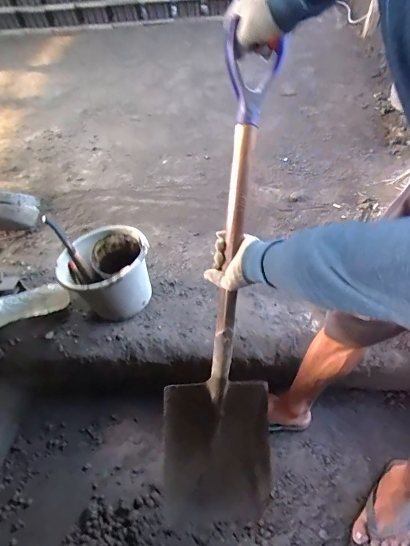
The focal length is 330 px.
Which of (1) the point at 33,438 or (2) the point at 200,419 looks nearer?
(2) the point at 200,419

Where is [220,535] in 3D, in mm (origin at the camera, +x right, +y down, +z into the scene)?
(39, 644, 808)

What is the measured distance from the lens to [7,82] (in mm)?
2249

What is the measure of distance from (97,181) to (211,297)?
0.853 m

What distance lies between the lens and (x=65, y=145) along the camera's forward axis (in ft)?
5.625

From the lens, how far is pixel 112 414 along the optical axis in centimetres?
99.0

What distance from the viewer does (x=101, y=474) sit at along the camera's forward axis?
35.83 inches

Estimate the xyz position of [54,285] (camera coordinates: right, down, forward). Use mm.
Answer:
(-479, 38, 1047)

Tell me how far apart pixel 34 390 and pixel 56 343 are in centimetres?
14.6

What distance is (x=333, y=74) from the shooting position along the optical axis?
2069 millimetres

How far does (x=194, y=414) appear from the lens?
26.85 inches

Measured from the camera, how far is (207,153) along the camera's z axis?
1624 millimetres

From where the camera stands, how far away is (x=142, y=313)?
100.9 cm

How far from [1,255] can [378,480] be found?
1451 millimetres

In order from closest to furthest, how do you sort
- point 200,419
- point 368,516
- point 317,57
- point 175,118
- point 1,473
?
point 200,419 < point 368,516 < point 1,473 < point 175,118 < point 317,57

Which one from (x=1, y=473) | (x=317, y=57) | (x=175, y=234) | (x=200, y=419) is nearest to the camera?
(x=200, y=419)

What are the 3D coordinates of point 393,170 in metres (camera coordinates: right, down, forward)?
(0.780, -0.424, 1.363)

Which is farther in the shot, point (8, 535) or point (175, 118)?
point (175, 118)

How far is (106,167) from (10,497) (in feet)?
4.269

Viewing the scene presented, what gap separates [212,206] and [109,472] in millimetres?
1018

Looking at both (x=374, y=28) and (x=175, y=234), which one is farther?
(x=374, y=28)

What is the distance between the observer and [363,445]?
0.923 meters

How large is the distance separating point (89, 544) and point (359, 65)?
2.622m
